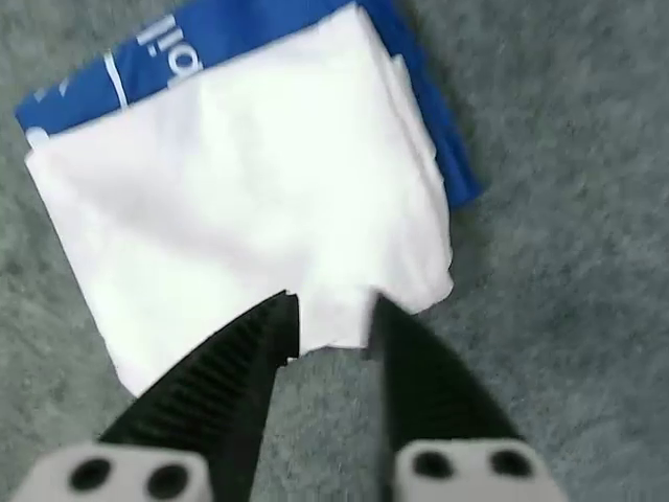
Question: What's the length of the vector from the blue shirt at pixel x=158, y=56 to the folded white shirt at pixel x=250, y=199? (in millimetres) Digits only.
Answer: 78

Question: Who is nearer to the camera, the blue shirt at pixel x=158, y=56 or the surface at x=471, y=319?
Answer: blue shirt at pixel x=158, y=56

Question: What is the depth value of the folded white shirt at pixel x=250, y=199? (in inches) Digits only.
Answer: 8.2

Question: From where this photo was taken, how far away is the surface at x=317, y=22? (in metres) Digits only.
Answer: 0.208

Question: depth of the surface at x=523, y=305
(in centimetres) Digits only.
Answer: 24.9

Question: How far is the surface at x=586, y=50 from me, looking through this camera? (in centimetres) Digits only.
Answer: 23.1

